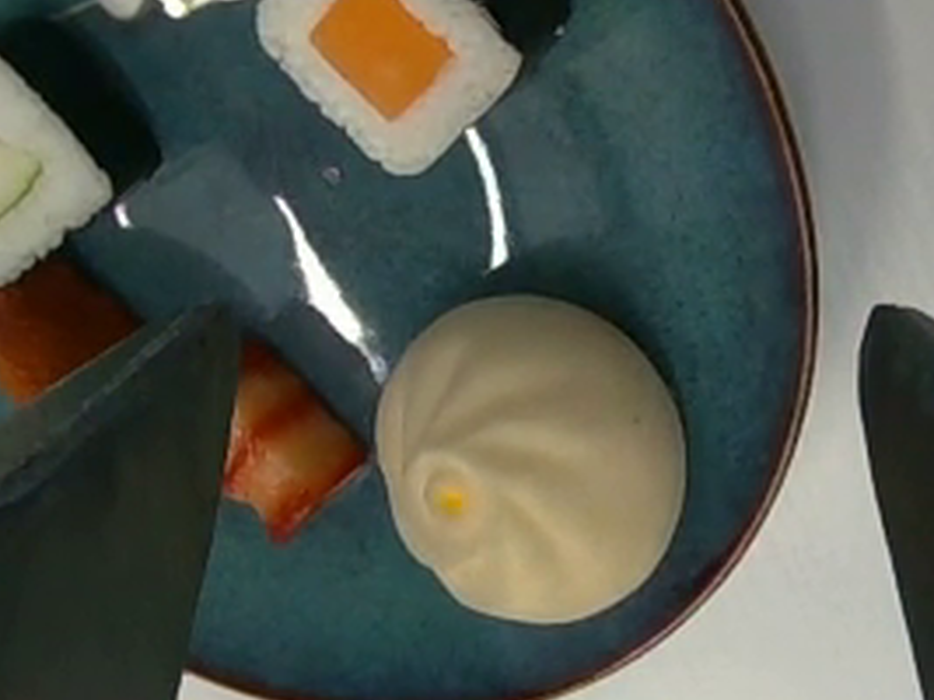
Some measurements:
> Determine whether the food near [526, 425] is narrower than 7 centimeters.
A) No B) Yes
B) Yes
